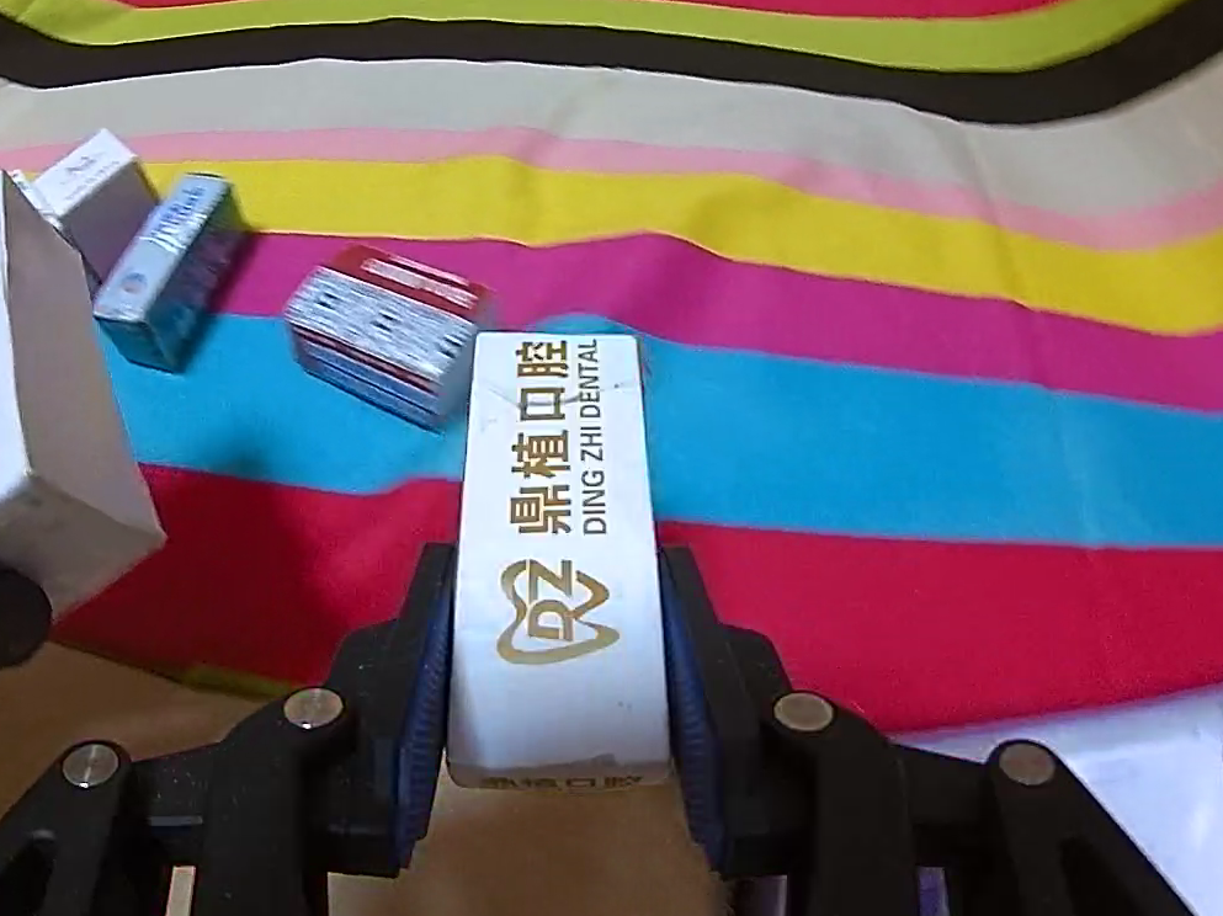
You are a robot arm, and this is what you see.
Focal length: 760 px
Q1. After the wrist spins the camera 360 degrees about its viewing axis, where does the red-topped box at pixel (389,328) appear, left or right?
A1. left

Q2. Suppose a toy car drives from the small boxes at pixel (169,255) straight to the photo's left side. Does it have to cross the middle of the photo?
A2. no

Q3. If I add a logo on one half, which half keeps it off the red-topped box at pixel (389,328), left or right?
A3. right

